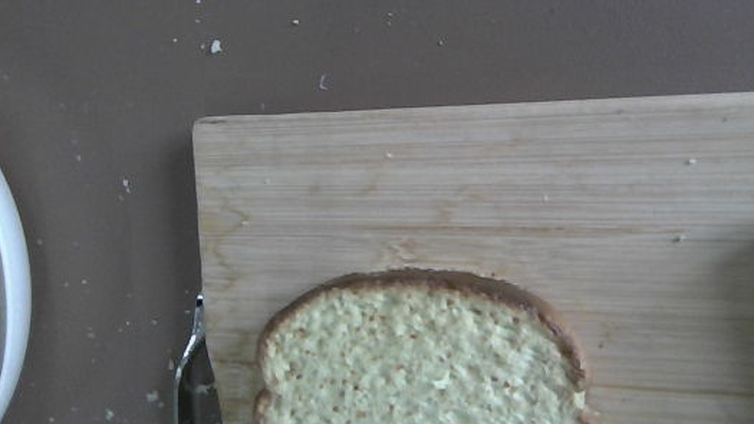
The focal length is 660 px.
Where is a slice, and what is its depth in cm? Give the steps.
Pixel: (422, 387)
Edges: (266, 388), (585, 388)
Size in the image = 585 − 266 = 319 px
True size ≈ 9.9 cm
Distance from the camera = focal length × true size ÷ size in the image = 660 × 9.9 ÷ 319 = 20.5 cm
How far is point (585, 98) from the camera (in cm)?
21.5
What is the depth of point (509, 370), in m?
0.193
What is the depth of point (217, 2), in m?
0.245
